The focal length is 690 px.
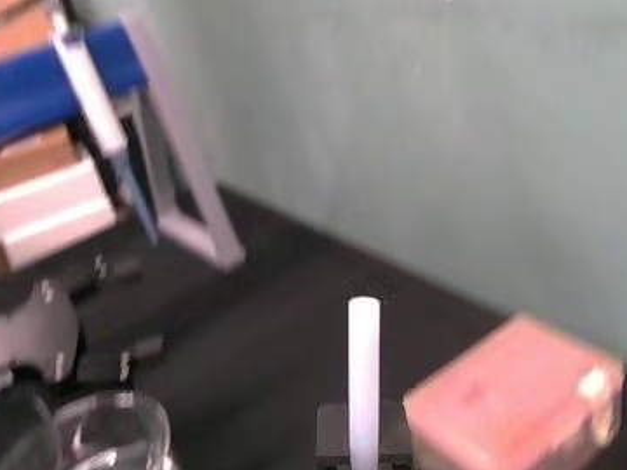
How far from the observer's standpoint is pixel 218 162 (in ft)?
5.230

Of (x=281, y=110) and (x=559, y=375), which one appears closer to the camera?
(x=559, y=375)

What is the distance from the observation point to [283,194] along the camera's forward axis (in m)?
1.413

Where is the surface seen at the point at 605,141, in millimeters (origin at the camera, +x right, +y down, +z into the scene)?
(320, -103, 742)

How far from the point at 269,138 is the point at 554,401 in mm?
1006

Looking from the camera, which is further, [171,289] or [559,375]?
[171,289]

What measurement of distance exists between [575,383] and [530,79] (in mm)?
457

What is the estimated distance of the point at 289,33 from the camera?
3.676 feet

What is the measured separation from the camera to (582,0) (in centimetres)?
68.1

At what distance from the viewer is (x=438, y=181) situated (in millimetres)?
1002

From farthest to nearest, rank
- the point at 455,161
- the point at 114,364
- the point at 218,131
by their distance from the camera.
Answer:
the point at 218,131 > the point at 455,161 > the point at 114,364

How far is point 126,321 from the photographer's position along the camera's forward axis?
692mm

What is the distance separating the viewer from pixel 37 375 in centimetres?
46.5

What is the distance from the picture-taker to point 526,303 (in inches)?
38.40

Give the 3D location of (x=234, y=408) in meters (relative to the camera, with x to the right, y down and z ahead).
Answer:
(-0.062, 0.135, 0.551)

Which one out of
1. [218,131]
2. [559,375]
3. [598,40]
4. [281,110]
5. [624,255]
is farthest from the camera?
[218,131]

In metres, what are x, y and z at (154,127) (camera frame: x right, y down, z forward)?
(-0.179, -0.121, 0.764)

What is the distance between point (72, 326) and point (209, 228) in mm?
266

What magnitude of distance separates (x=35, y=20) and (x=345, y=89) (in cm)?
93.2

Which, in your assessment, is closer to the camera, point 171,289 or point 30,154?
point 171,289

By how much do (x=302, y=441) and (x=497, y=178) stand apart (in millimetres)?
516

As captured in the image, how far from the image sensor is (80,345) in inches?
18.77

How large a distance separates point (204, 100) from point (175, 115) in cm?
84.5
